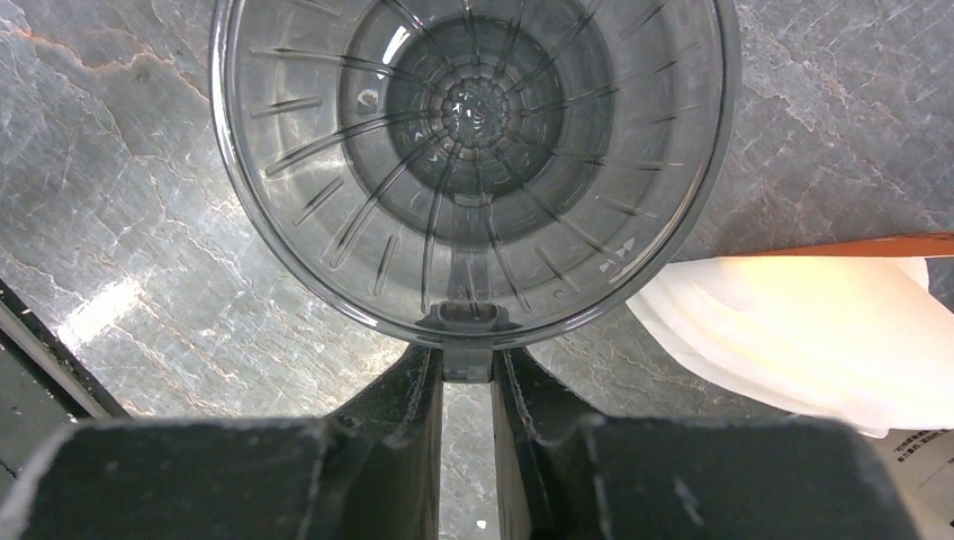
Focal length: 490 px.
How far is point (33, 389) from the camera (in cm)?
32.1
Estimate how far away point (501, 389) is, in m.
0.094
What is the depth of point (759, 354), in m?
0.225
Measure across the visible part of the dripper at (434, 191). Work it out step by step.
True span ≈ 9.7 cm
Opposite edges: (236, 191), (710, 191)
Apparent span = 710 - 236 = 474 px
